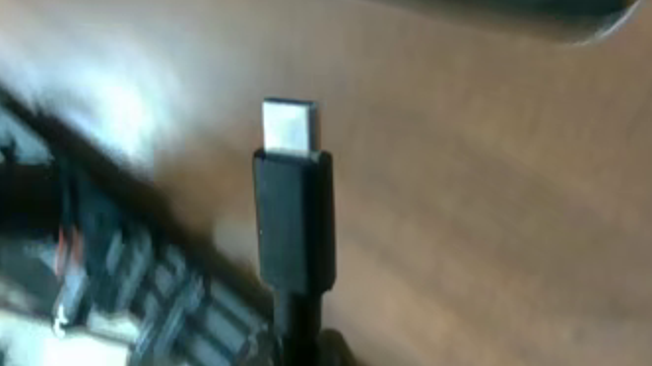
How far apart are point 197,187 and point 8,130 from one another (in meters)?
0.167

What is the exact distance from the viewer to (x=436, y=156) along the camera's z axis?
35.5 centimetres

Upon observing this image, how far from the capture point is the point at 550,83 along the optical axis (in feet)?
1.068

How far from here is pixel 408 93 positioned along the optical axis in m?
0.361

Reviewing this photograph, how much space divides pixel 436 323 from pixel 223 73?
206 millimetres

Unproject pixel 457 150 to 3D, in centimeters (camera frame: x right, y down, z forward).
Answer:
(7.1, -1.8, 34.8)

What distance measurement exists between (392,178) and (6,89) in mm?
354

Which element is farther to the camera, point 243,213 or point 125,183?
point 125,183

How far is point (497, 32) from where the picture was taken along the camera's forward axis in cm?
33.8

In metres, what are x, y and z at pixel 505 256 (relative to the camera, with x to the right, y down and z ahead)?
(0.092, 0.037, 0.338)

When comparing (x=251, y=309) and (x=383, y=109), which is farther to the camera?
(x=251, y=309)

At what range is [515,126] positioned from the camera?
33.4cm

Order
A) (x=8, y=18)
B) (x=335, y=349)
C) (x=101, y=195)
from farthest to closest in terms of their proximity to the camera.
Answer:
1. (x=8, y=18)
2. (x=101, y=195)
3. (x=335, y=349)

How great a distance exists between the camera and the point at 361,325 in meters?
0.376

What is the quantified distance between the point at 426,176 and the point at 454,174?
16 mm

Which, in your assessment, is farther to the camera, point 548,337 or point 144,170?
point 144,170

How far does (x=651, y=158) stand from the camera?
12.03 inches

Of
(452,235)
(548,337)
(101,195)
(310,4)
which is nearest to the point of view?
(548,337)

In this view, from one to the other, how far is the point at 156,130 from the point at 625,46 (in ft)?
0.987

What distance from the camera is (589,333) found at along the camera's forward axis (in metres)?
0.320

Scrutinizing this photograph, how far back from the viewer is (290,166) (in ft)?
0.290

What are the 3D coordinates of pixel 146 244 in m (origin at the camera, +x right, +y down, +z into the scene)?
(-0.116, 0.040, 0.415)

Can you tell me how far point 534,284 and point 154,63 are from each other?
0.290 meters
